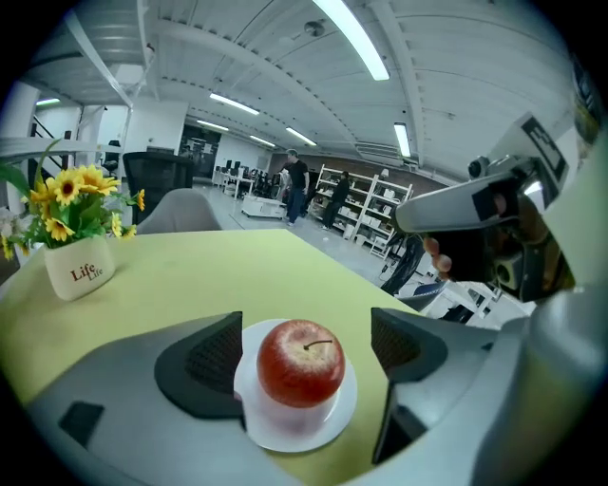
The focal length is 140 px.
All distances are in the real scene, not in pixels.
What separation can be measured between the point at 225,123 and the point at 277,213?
4.195 metres

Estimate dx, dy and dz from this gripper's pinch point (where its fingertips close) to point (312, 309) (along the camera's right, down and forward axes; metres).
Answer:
(0.002, 0.066, 0.127)

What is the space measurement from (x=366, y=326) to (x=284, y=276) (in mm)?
191

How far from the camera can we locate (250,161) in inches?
197.76

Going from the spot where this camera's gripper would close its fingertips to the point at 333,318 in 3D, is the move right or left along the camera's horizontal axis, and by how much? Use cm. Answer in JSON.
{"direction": "right", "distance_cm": 4.0}

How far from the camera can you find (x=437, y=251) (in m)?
0.102

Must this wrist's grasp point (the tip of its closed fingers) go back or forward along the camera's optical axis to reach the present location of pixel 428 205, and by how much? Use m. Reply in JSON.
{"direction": "back", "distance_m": 0.029}

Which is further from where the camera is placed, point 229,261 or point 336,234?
point 336,234

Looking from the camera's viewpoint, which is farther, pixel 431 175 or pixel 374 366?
pixel 431 175

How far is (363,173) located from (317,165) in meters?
1.826

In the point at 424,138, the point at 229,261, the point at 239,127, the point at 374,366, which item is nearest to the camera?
the point at 374,366

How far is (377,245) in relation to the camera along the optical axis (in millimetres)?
3615

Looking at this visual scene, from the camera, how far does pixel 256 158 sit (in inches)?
197.93

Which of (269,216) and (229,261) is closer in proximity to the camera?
(229,261)

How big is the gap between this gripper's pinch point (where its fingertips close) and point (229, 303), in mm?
155

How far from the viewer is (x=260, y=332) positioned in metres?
0.157

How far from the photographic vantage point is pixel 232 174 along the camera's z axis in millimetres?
4386

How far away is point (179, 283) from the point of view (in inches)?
7.17

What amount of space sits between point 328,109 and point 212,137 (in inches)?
179.90

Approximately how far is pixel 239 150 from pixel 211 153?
1154 millimetres

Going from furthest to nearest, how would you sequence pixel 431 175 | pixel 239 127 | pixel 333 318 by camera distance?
pixel 239 127, pixel 431 175, pixel 333 318

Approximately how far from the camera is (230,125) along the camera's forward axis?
4.029 m

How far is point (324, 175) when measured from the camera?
4.872 meters

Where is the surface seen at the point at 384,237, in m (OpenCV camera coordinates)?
(2.138, -0.118, 3.656)

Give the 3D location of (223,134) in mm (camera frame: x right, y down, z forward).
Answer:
(-3154, -4128, 4263)

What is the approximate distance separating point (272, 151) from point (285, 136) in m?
0.795

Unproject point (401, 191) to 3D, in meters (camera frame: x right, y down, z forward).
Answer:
(2.545, -1.366, 3.320)
